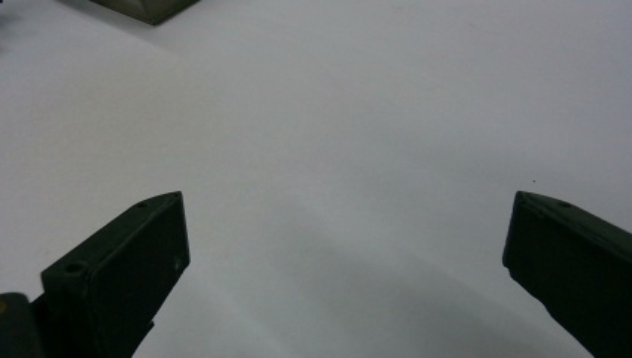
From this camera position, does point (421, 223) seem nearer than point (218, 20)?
Yes

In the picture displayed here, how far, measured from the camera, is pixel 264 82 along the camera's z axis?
0.218 meters

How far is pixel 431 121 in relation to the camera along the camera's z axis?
178 millimetres

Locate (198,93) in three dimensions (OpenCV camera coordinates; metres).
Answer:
(-0.079, -0.058, 0.220)

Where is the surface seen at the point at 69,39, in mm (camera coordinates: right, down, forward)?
(-225, -127, 294)

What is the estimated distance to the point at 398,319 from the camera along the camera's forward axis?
0.393ft

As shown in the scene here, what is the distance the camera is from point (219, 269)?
140mm

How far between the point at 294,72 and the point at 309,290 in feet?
0.487

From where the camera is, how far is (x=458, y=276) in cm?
12.7

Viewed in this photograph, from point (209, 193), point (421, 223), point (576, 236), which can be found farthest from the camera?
point (209, 193)

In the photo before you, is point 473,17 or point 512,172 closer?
point 512,172

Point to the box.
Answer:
(145,6)

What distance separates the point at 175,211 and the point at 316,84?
15.0 cm

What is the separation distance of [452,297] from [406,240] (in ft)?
0.091

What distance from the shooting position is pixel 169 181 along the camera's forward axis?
17.5cm

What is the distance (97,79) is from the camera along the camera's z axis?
0.246 metres

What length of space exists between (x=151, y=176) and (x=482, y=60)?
212 mm

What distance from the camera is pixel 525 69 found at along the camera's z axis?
195 mm
